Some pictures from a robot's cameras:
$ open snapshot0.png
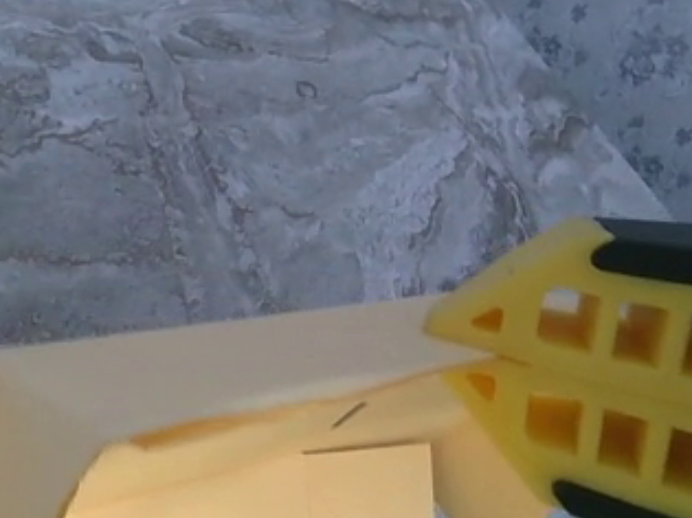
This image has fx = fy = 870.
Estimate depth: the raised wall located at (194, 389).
0.124 metres
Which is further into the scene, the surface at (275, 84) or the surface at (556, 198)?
the surface at (556, 198)
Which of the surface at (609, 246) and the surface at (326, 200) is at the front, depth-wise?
the surface at (609, 246)
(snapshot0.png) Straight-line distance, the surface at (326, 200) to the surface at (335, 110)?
0.062 metres
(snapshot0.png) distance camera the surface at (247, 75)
0.409 metres
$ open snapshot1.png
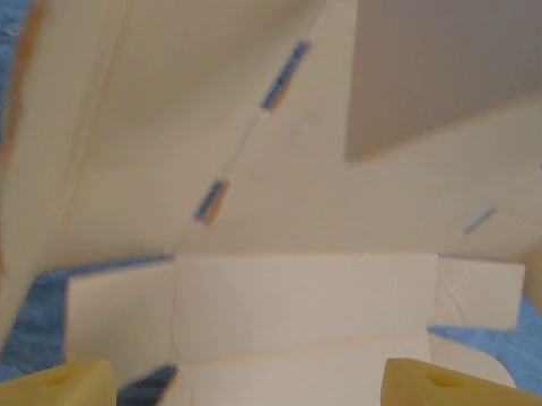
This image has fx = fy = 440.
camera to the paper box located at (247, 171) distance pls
0.124 metres
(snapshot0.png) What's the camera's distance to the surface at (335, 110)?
0.435 metres
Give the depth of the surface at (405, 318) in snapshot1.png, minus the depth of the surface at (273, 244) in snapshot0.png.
-0.140 metres
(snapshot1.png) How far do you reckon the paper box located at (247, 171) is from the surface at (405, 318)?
0.139 metres
